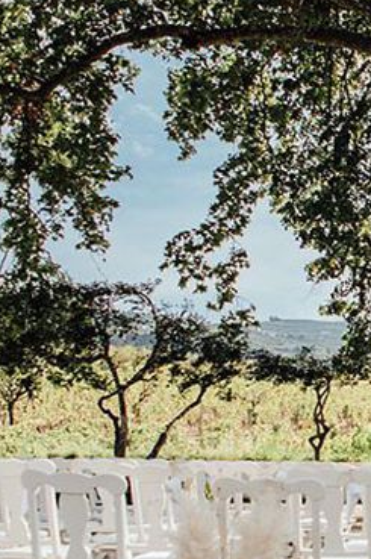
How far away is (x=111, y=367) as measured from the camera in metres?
17.1

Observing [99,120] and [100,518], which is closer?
[100,518]

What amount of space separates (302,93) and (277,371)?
3.49m

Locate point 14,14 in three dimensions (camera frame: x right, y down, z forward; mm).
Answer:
(-2035, -3148, 16395)

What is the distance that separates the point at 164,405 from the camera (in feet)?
60.8

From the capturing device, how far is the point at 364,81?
17.7 m

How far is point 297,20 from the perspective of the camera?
46.3 ft

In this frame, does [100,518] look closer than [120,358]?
Yes

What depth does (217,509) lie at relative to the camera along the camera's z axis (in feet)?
20.0

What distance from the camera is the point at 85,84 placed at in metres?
16.8

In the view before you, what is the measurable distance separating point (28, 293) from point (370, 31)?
5326 mm

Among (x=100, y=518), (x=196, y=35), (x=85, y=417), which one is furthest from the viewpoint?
(x=85, y=417)

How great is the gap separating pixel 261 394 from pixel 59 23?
230 inches

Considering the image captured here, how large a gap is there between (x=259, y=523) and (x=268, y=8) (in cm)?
1022

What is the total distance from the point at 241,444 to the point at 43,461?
11.4 m

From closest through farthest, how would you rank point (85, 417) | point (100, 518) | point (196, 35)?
point (100, 518)
point (196, 35)
point (85, 417)

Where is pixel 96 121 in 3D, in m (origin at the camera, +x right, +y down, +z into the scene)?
(-1.08, -1.90, 16.64)

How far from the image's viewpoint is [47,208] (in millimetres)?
16695

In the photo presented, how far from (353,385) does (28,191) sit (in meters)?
4.85

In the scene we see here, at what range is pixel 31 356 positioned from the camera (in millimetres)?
17140

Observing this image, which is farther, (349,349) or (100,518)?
(349,349)

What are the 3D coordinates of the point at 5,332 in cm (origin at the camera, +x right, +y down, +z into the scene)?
(-224, 66, 1700)

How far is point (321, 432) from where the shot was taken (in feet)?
58.6
